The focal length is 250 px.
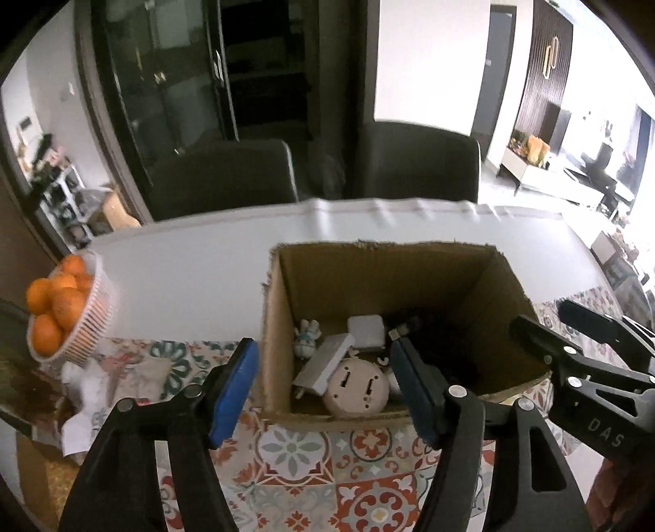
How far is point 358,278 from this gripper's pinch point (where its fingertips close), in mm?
131

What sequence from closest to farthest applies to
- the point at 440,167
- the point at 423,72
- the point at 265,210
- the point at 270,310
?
the point at 270,310
the point at 265,210
the point at 440,167
the point at 423,72

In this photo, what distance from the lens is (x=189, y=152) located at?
476 millimetres

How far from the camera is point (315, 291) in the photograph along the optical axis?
0.883 ft

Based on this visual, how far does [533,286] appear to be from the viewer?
37.0cm

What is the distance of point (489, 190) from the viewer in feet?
6.435

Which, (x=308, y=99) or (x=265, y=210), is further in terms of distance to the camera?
(x=308, y=99)

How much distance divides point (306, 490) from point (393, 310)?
0.244 metres

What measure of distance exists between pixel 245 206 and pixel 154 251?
0.745 ft

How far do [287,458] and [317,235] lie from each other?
35.7 centimetres

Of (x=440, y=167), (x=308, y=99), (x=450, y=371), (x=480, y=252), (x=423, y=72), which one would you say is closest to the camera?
(x=480, y=252)

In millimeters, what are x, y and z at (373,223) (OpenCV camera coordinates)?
(94, -106, 469)

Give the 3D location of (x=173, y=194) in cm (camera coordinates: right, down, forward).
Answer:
(-36.5, -20.4, 50.6)

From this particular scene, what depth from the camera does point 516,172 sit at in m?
1.789

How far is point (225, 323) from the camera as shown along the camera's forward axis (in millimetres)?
342

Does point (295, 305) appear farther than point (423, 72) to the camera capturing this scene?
No

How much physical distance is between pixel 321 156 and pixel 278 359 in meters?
1.506

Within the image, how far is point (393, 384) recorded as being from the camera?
261mm

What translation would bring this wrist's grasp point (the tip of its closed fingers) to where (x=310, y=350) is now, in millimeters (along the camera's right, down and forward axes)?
(-17, 49, 154)

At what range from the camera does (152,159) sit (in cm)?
118.0

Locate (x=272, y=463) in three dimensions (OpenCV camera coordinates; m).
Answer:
(-0.060, 0.213, 0.228)

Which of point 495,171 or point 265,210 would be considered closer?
point 265,210

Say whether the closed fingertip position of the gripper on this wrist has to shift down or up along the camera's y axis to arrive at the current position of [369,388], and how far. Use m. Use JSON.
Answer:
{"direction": "down", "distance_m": 0.080}

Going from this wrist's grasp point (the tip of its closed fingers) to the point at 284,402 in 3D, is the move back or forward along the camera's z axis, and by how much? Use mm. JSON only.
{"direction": "forward", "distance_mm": 73}

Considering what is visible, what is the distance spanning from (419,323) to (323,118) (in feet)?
4.561

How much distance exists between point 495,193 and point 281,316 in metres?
2.540

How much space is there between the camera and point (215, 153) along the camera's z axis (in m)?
0.474
